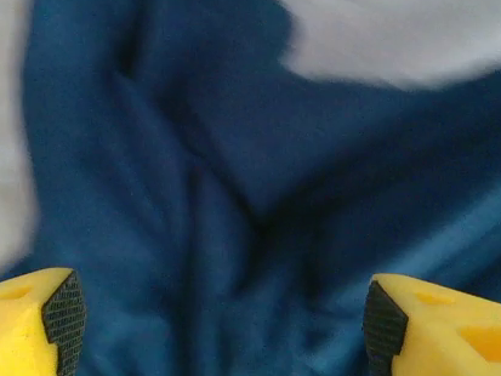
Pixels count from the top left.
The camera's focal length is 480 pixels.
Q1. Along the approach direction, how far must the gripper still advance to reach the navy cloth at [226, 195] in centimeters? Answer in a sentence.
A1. It's 15.3 centimetres.

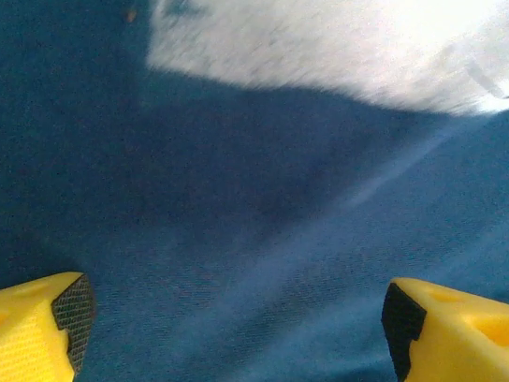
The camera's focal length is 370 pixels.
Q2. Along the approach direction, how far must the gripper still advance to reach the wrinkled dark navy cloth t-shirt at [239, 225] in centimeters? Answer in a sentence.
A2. It's 2.1 centimetres.

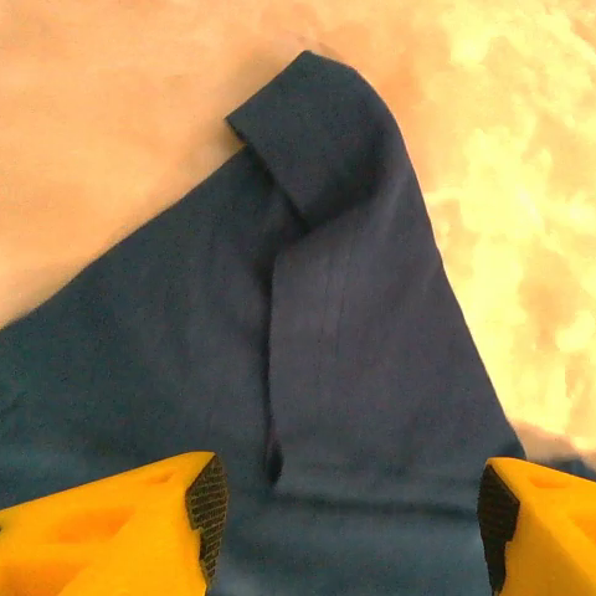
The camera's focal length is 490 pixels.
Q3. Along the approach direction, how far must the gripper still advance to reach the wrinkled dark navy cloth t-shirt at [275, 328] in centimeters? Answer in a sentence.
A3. It's 8.0 centimetres.

